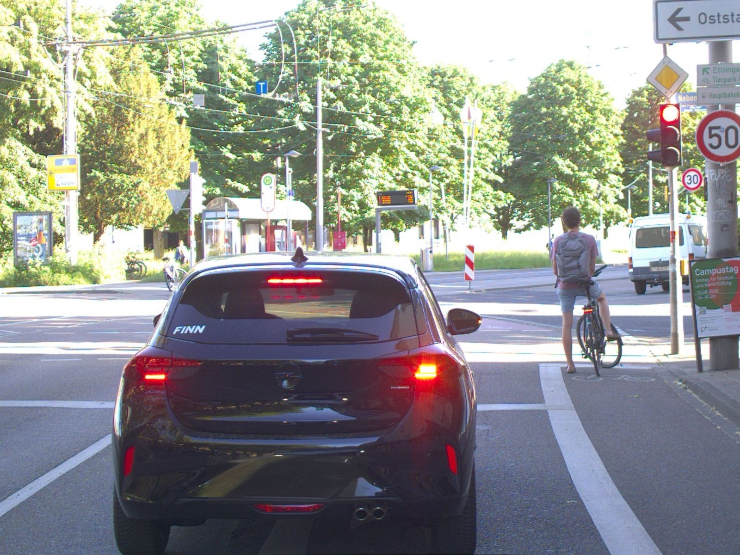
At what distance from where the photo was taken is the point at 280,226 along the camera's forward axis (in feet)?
209

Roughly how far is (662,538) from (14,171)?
53731 millimetres

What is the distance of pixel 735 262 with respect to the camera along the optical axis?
38.5 metres

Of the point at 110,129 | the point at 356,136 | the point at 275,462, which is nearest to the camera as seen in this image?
the point at 275,462

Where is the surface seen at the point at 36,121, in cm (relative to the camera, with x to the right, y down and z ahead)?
(-1253, -583, 5983)

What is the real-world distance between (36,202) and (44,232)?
4823 millimetres

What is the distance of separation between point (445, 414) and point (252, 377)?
0.87m

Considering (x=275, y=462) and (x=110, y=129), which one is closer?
(x=275, y=462)

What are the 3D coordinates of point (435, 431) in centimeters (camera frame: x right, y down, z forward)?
(29, 67, 696)

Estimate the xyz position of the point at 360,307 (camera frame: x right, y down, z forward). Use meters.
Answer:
(-0.04, 0.14, 7.28)

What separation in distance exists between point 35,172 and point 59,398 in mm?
47081

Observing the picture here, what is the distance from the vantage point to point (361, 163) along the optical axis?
256 feet

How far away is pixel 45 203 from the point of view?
199 ft

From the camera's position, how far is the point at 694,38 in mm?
17374

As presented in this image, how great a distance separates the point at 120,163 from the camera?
210 feet

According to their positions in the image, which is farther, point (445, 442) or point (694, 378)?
point (694, 378)

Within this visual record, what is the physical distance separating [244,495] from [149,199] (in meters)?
57.3

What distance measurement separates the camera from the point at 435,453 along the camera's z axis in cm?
694

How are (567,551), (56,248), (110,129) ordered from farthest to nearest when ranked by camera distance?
(110,129) > (56,248) > (567,551)

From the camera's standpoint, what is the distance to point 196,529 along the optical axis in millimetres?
7453

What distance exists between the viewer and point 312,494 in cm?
687

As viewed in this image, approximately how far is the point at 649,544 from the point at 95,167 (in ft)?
159

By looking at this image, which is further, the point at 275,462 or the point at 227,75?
the point at 227,75
